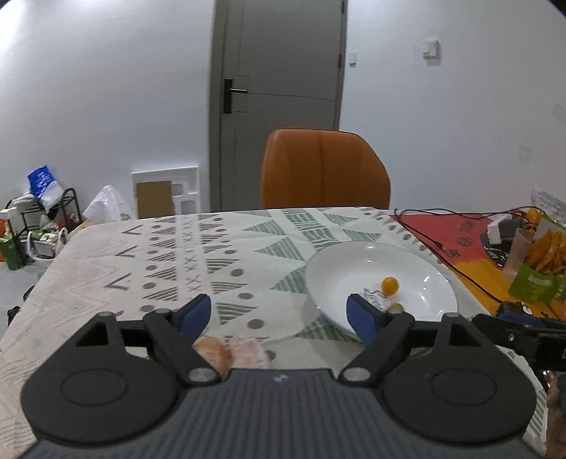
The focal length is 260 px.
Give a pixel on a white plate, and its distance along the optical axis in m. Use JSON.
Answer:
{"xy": [435, 279], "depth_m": 0.327}

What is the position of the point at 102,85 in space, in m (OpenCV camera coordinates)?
(-1.118, -0.945, 1.168)

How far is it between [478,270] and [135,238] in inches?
26.21

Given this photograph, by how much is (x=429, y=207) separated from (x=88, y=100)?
2.033m

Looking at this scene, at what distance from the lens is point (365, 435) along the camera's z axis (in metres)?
0.039

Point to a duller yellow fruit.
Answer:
[396,306]

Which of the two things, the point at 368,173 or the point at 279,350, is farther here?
the point at 368,173

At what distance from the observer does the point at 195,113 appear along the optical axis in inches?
57.23

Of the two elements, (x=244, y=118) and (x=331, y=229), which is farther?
(x=244, y=118)

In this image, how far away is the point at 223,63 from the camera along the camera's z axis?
4.401 feet

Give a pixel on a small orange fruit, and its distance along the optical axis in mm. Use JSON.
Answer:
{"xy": [390, 284], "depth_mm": 329}

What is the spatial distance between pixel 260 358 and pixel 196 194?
5.186 ft

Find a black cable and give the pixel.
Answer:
(442, 244)

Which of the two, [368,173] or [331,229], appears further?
[368,173]

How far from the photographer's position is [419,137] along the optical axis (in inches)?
40.46

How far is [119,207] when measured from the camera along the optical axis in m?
1.403

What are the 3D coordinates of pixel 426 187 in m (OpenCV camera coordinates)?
(0.655, -0.218, 1.036)

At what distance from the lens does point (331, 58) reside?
1.478 meters

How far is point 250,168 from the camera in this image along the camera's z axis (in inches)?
67.52

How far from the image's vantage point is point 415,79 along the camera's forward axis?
37.47 inches

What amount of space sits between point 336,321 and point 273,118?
1599 millimetres

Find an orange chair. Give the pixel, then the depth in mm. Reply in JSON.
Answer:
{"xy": [324, 170], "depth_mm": 861}
